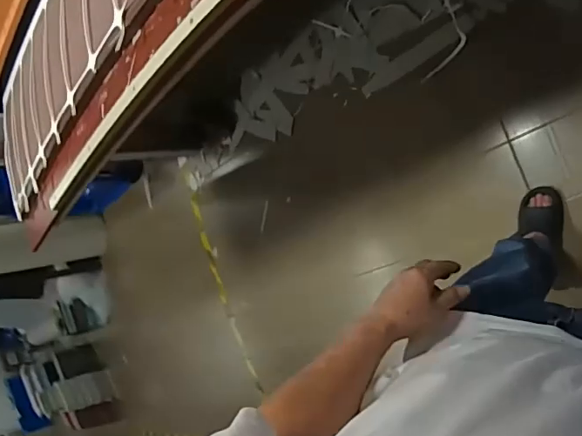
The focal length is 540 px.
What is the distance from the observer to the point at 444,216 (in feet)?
5.208

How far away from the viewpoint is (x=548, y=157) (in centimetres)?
125.0

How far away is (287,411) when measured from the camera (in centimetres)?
44.2

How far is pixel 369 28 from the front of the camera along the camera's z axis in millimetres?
1613

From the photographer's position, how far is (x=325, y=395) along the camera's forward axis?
45.8 cm

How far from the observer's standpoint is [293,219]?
6.829ft

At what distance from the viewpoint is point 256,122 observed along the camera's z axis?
2139 millimetres

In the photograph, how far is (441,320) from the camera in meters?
0.600
